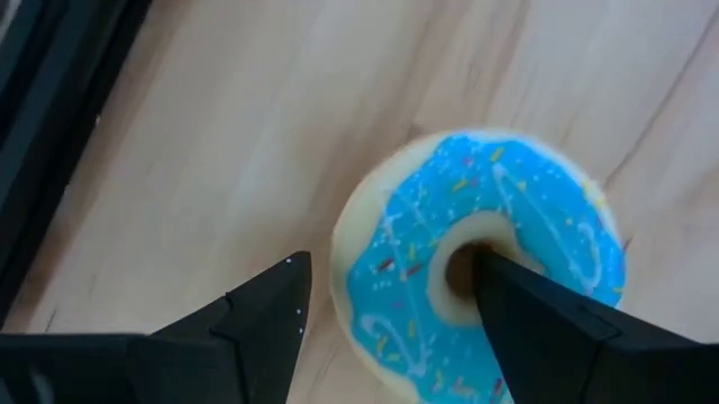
Q1. How much distance separates the camera from the blue-iced donut near (421, 225)?
A: 4.6 cm
B: 2.4 cm
C: 9.0 cm
D: 1.2 cm
A1. C

Q2. Estimate the distance between the camera and pixel (151, 51).
A: 11.5 cm
B: 7.2 cm
C: 18.5 cm
A2. A

Q3. Depth estimate for pixel (209, 312), please.
A: 1.6 cm
B: 6.8 cm
C: 3.3 cm
A3. B

Q4. is pixel (385, 177) behind pixel (636, 115) depth-wise
A: No
B: Yes
A4. A

Q5. dist the blue-iced donut near (421, 225) to pixel (385, 177)?
A5. 1.5 cm

Q6. Can you tell how far pixel (319, 283) is from the camera?
A: 11.9 cm
B: 6.4 cm
C: 22.3 cm
A6. A

Q7. Where along the depth axis is pixel (256, 109), counting from the camera?
A: 11.7 cm
B: 6.2 cm
A7. A

